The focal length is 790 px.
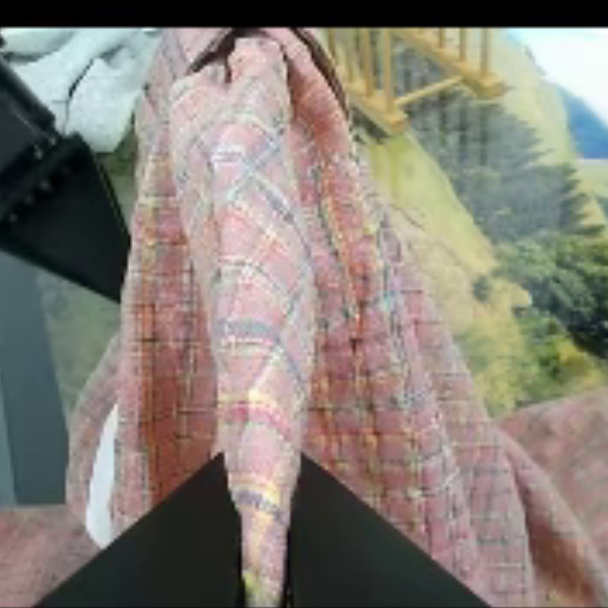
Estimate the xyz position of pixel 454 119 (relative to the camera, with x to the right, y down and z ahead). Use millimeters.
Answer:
(140, -173, 768)

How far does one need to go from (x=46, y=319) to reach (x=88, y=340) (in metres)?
0.05

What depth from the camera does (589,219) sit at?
2.074 feet

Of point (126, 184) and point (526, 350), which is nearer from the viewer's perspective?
point (526, 350)

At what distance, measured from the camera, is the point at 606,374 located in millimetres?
517

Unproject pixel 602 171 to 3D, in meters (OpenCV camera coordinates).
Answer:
(0.244, -0.108, 0.677)

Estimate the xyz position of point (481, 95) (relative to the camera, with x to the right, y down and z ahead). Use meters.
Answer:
(0.171, -0.201, 0.794)

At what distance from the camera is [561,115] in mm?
746

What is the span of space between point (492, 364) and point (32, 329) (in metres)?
0.36

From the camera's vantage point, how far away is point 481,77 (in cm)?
81.8

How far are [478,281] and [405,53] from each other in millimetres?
377

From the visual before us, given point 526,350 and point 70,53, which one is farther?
point 70,53

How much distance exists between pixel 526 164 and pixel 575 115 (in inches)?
3.41

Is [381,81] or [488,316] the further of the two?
[381,81]

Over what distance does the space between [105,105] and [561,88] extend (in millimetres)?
440

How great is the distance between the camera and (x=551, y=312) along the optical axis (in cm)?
56.3

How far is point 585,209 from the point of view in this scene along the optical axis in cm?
64.1

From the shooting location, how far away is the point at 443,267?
24.17 inches

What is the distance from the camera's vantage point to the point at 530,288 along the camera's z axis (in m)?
0.58

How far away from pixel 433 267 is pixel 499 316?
7.2 centimetres

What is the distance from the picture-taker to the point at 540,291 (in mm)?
579
